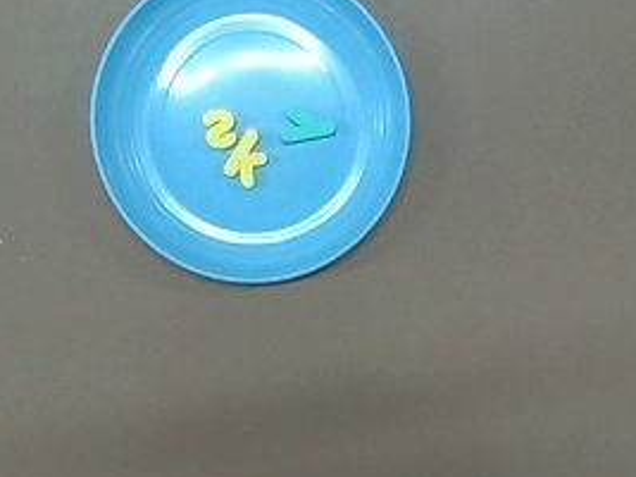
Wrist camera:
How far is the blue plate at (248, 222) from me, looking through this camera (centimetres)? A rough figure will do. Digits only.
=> 60
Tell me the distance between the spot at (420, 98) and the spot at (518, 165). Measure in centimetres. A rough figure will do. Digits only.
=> 8
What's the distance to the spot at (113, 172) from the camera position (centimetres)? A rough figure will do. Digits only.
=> 58
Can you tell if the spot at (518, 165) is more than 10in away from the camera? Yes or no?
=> Yes.
